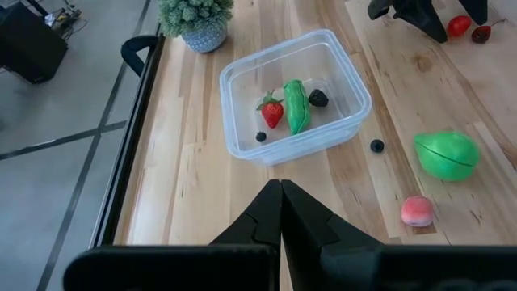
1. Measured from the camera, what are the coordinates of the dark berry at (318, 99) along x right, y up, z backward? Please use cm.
[8.0, 6.6, -36.0]
